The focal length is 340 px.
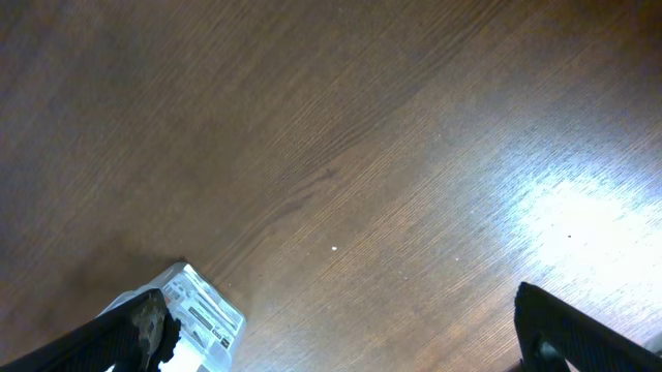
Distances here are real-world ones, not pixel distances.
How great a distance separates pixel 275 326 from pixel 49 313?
289 mm

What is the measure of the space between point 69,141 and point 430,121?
0.388 meters

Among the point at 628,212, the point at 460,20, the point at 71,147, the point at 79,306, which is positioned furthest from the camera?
the point at 79,306

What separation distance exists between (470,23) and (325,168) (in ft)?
0.640

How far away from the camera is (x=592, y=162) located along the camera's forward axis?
1.086ft

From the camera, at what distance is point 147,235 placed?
38.3 cm

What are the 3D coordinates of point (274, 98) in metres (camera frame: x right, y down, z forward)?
(-0.054, -0.087, 0.339)

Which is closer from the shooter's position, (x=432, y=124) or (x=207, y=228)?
(x=432, y=124)

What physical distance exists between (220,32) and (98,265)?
30.6 cm

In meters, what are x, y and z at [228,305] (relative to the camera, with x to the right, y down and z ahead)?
(-0.117, 0.141, 0.392)

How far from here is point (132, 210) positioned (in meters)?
0.378

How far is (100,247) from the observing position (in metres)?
0.392

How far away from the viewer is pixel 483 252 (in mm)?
359

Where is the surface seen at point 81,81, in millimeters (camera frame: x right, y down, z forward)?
(-261, -110, 351)

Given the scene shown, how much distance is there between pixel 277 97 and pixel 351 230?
0.160 meters

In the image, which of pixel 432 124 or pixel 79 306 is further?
pixel 79 306

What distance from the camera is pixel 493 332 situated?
380 millimetres

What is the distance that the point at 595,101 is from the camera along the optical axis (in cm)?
31.8

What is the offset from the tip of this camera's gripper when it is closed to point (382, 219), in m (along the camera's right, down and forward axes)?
(0.058, 0.002, 0.264)

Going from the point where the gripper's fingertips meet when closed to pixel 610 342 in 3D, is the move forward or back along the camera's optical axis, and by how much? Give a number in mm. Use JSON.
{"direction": "back", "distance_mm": 32}

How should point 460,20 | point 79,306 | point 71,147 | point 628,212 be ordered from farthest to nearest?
point 79,306, point 71,147, point 628,212, point 460,20

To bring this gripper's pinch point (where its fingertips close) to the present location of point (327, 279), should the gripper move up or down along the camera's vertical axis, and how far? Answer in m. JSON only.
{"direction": "down", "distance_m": 0.072}

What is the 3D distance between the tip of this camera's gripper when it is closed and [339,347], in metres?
0.343

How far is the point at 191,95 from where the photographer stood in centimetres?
34.5

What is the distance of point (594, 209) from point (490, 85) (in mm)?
169

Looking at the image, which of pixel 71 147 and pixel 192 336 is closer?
pixel 192 336

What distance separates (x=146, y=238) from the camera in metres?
0.385
